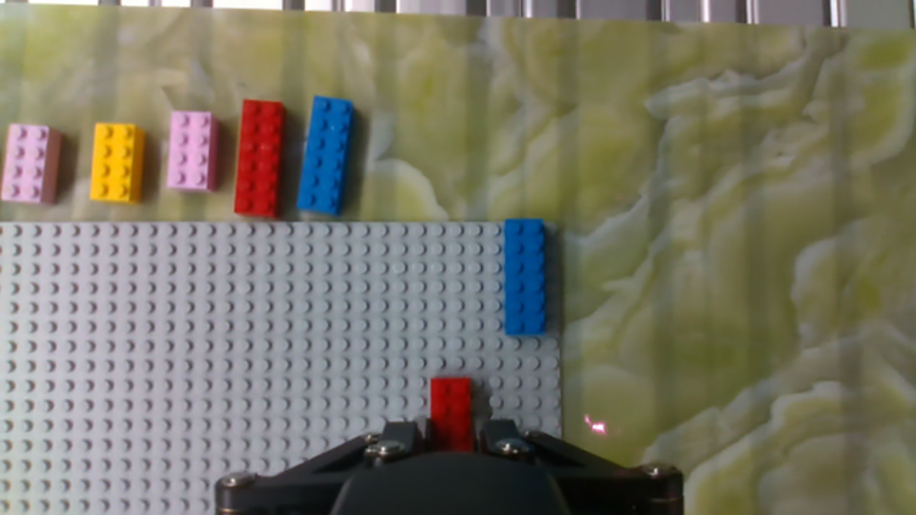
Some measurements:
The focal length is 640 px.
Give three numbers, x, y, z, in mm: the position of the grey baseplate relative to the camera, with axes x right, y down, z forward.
(-102, 43, 266)

